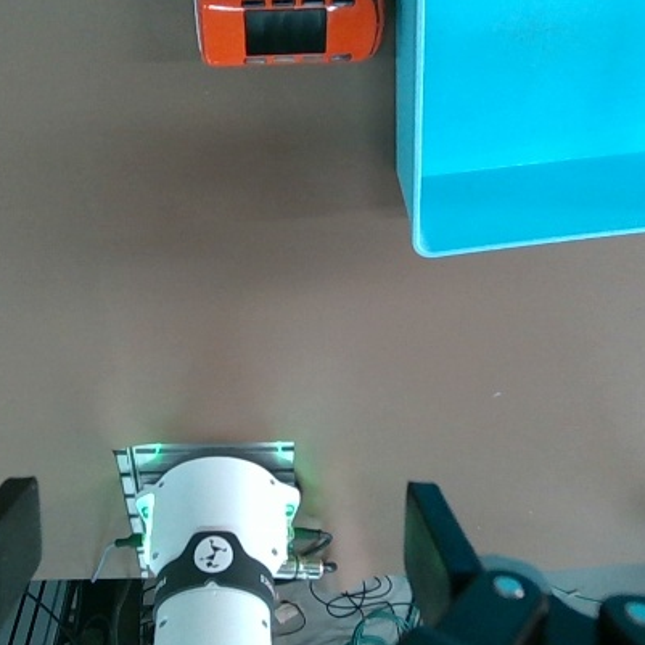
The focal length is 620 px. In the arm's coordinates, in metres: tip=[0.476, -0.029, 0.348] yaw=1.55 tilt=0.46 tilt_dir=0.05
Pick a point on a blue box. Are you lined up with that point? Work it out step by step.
Blue box: at (589, 26)
Where the gripper would land: (232, 93)
Error right in the picture ≈ 0.252 m
Error up in the picture ≈ 0.047 m
Picture right, in the arm's axes = (cos(yaw), sin(yaw)) = (cos(1.55), sin(1.55)) = (0.021, 1.000)
Picture up, in the arm's axes = (-sin(yaw), cos(yaw)) = (-1.000, 0.021)
Move = error right × picture right + error up × picture up = 0.252 × (0.021, 1.000) + 0.047 × (-1.000, 0.021) = (-0.042, 0.253) m
New position = tip + move = (0.476, -0.029) + (-0.042, 0.253) = (0.434, 0.224) m
Length of the move = √((-0.042)² + 0.253²) = 0.256 m
Lined up (within 0.02 m)? 0.256 ≥ 0.02, so no
